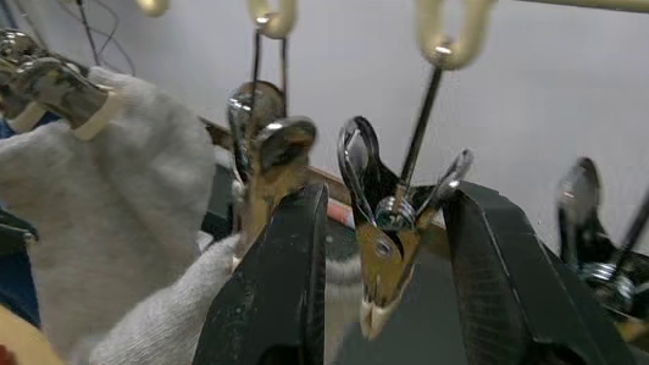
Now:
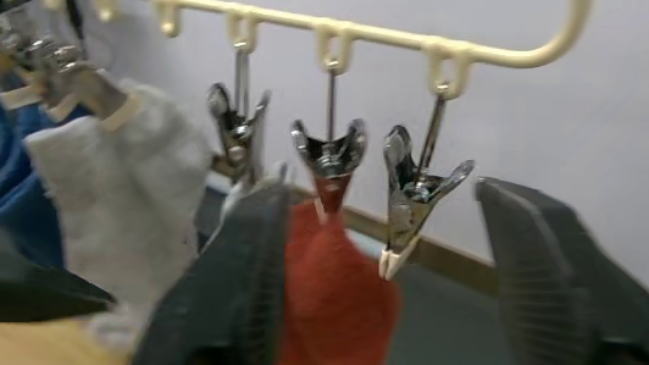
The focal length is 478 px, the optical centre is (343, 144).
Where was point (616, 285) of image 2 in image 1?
on the gripper
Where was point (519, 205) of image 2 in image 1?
on the gripper
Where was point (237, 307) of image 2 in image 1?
on the gripper
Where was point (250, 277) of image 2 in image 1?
on the gripper
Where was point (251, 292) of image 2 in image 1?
on the gripper
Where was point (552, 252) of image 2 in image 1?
on the gripper
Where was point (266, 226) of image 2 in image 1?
on the gripper
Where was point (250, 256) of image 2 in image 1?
on the gripper
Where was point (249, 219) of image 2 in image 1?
on the gripper
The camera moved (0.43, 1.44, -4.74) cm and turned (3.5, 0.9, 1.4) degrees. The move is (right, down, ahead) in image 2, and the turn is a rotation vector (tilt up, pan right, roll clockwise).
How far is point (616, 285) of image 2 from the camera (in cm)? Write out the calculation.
Same point in image 1: it moves with the camera, so can't triangulate
Depth ≈ 6.8 cm
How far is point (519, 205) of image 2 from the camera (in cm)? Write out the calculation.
Same point in image 1: it moves with the camera, so can't triangulate
Depth ≈ 8.5 cm
